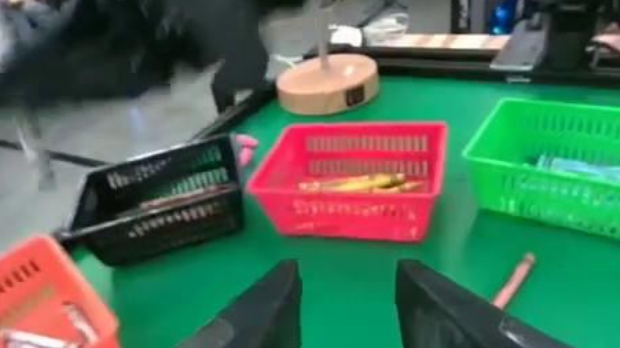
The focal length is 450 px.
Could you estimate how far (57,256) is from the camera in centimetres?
32.8

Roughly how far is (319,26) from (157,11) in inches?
15.49

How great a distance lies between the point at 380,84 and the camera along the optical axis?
61.8cm

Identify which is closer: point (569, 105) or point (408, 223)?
point (408, 223)

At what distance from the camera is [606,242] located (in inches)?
12.51

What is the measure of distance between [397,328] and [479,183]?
13.8 centimetres

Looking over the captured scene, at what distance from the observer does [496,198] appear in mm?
354

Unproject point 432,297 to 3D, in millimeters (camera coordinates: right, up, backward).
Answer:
(22, -23, -81)

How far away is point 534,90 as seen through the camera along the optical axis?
20.77 inches

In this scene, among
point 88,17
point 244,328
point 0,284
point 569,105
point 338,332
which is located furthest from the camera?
point 569,105

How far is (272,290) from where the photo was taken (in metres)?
0.08

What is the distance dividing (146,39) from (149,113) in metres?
2.63

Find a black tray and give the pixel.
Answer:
[158, 200]

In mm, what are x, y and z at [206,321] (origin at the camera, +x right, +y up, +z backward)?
(-75, -107, -317)

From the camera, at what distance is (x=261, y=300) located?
0.262 feet

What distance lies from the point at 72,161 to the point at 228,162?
2192 mm

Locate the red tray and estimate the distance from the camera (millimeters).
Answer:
(347, 180), 422 millimeters

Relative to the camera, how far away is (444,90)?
571mm

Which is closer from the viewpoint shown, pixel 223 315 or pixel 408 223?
pixel 223 315
